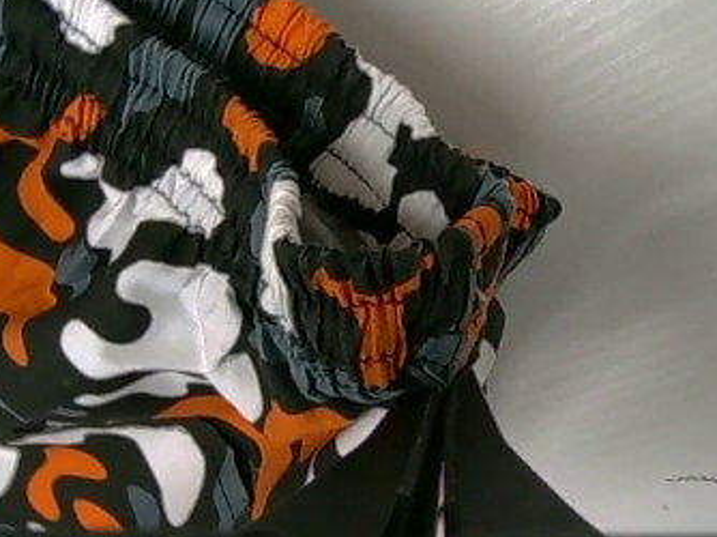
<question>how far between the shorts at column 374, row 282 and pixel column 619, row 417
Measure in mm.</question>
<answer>130</answer>
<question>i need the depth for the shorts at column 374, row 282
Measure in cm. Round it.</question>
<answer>12</answer>
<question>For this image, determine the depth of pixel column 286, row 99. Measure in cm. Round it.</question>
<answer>14</answer>
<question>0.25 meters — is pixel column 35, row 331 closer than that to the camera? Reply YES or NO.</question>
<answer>YES</answer>
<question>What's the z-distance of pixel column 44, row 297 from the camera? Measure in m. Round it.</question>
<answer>0.18</answer>
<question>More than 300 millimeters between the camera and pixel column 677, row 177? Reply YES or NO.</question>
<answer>NO</answer>
